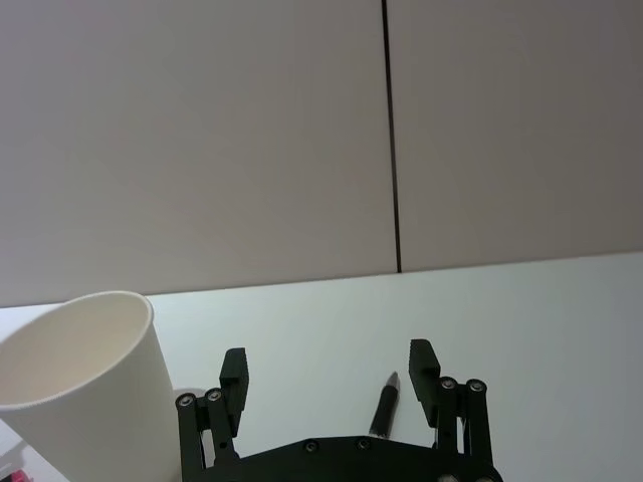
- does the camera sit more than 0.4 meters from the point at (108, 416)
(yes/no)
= No
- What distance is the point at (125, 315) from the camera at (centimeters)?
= 24.6
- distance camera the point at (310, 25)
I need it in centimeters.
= 30.0
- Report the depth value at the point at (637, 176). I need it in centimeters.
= 33.8
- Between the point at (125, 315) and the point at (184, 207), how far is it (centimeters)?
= 16.6
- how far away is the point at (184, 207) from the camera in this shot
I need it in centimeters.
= 39.1
